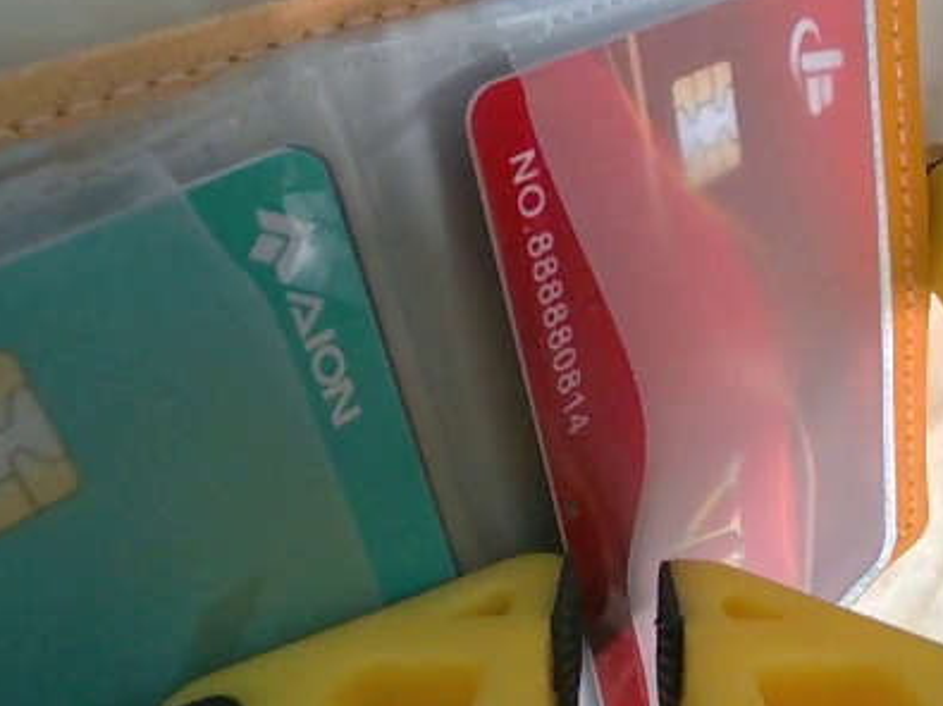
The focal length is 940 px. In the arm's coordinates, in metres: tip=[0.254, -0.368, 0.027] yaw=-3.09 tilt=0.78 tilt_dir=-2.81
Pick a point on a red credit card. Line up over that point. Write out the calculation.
Red credit card: pixel (703, 327)
Going straight down, the gripper lands at: (612, 596)
Error right in the image ≈ 0.012 m
Error up in the image ≈ 0.025 m
Image right, in the arm's axes = (cos(yaw), sin(yaw)) = (cos(-3.09), sin(-3.09)) = (-0.999, -0.052)
Image up, in the arm's axes = (-sin(yaw), cos(yaw)) = (0.052, -0.999)
Move = error right * image right + error up * image up = 0.012 * (-0.999, -0.052) + 0.025 * (0.052, -0.999) = (-0.011, -0.026) m
Target = tip + move = (0.254, -0.368) + (-0.011, -0.026) = (0.243, -0.394) m
Distance to move = sqrt((-0.011)^2 + (-0.026)^2) = 0.028 m
Lined up already (within 0.02 m)? 0.028 >= 0.02, so no
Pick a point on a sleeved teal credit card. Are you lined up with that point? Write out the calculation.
Sleeved teal credit card: pixel (132, 471)
Going straight down, the gripper lands at: (612, 596)
Error right in the image ≈ -0.042 m
Error up in the image ≈ 0.028 m
Image right, in the arm's axes = (cos(yaw), sin(yaw)) = (cos(-3.09), sin(-3.09)) = (-0.999, -0.052)
Image up, in the arm's axes = (-sin(yaw), cos(yaw)) = (0.052, -0.999)
Move = error right * image right + error up * image up = -0.042 * (-0.999, -0.052) + 0.028 * (0.052, -0.999) = (0.043, -0.026) m
Target = tip + move = (0.254, -0.368) + (0.043, -0.026) = (0.297, -0.394) m
Distance to move = sqrt(0.043^2 + (-0.026)^2) = 0.050 m
Lined up (within 0.02 m)? 0.050 >= 0.02, so no
